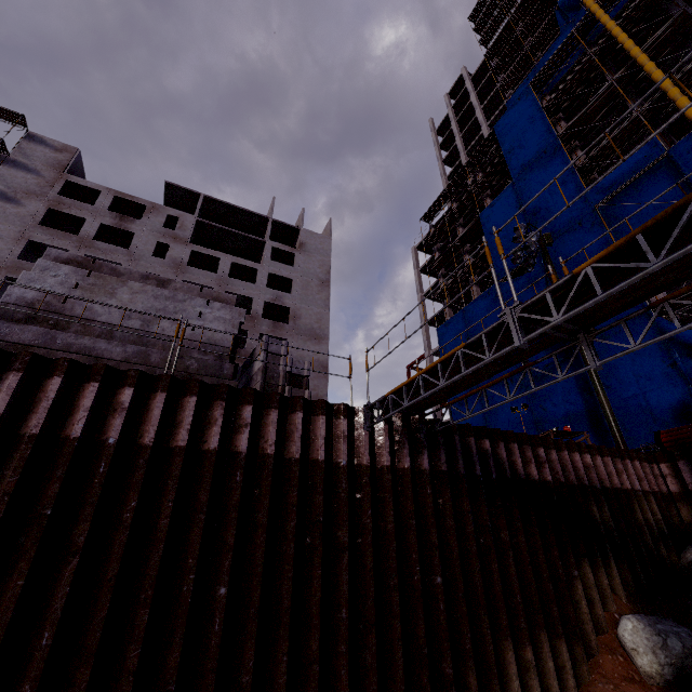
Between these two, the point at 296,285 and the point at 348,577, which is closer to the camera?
the point at 348,577

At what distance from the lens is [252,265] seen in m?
38.1

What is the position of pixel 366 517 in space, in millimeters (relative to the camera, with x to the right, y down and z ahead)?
(381, 3260, 6582)

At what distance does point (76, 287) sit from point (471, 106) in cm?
5874

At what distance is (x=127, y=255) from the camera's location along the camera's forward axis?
32312 mm

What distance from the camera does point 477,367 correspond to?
4.82 metres

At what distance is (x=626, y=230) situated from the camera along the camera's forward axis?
20.5 metres

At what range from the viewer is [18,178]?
1228 inches

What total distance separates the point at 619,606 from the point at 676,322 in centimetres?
804

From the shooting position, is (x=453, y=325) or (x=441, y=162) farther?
(x=441, y=162)

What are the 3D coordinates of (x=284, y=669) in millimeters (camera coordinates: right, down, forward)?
(-890, 4716, 5039)

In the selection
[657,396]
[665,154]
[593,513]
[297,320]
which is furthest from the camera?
[297,320]

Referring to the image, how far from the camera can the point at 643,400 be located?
17.5 m

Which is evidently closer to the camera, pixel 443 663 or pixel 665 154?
pixel 443 663

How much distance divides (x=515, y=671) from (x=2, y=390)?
32.6 feet

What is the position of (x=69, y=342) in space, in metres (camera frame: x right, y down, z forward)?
(-5.07, -0.07, 6.34)

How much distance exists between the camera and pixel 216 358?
294 inches

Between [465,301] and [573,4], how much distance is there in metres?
28.8

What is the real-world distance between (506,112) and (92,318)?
1503 inches

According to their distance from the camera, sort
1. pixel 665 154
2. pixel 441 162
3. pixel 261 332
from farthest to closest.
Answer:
pixel 441 162, pixel 261 332, pixel 665 154

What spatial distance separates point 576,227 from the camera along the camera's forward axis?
22.9m

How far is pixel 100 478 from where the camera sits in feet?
16.8

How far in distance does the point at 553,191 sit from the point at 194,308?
27550 millimetres
